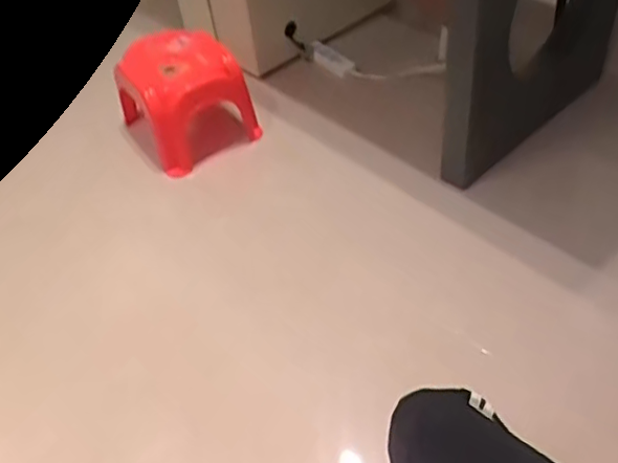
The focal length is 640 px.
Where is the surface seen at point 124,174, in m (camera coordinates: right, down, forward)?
(-0.538, -0.166, 1.867)

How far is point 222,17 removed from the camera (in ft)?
7.30

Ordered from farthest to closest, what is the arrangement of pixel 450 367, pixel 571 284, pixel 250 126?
pixel 250 126, pixel 450 367, pixel 571 284

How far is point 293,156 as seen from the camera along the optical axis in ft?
5.90

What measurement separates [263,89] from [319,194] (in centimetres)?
52.0

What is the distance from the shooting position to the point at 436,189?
166.4cm

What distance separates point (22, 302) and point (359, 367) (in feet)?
2.80

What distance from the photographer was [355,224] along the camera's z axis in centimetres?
161.6

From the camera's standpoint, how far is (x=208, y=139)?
6.849 feet

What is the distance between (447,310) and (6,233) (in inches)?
49.79

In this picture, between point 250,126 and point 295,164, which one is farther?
point 250,126

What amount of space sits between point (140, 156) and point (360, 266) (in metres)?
0.76

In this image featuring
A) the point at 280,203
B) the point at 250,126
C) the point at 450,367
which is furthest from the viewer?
the point at 250,126

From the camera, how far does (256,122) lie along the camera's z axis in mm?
1988

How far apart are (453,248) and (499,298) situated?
15.3cm

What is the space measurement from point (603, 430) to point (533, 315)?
0.36 m

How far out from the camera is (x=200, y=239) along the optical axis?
5.816 feet

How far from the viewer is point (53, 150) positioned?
188.6cm

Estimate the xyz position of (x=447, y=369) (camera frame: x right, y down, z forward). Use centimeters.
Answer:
(33.9, 33.7, 156.6)

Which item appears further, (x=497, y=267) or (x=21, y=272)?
(x=21, y=272)

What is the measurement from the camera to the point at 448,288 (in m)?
1.51

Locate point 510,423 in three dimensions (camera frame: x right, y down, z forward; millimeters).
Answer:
(508, 484, 1614)

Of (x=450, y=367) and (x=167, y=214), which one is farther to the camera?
(x=167, y=214)
